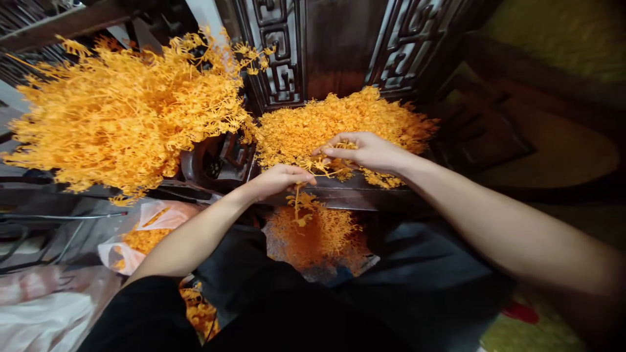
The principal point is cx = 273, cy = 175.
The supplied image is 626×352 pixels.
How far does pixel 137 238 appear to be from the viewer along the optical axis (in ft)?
1.853

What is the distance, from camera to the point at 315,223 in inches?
21.10

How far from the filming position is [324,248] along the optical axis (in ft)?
1.788

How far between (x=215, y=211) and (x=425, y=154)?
59.6 cm

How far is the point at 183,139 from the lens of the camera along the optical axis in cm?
24.5

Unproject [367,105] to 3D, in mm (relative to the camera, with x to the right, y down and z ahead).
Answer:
(272, -270, 445)

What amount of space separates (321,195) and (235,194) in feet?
0.921

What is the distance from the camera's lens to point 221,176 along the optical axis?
98.9 centimetres

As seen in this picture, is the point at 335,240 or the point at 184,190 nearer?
the point at 335,240

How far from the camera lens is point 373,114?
438 millimetres

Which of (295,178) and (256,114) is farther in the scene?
(256,114)

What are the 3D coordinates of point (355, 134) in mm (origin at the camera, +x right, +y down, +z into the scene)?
(136, -91, 256)

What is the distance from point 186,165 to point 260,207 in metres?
0.478

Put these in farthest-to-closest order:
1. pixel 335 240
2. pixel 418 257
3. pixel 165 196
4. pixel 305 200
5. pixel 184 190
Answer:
pixel 165 196 → pixel 184 190 → pixel 335 240 → pixel 305 200 → pixel 418 257

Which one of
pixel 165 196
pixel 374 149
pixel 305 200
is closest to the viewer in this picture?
pixel 374 149

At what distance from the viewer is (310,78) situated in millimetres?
485

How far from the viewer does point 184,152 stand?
0.952ft

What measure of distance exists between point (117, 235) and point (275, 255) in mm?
644

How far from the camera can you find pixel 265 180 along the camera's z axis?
243mm

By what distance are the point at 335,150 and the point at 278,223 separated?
1.782 ft

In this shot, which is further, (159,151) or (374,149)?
(159,151)

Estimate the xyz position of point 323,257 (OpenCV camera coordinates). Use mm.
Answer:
(186, 401, 572)

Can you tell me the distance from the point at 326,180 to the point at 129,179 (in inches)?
21.12
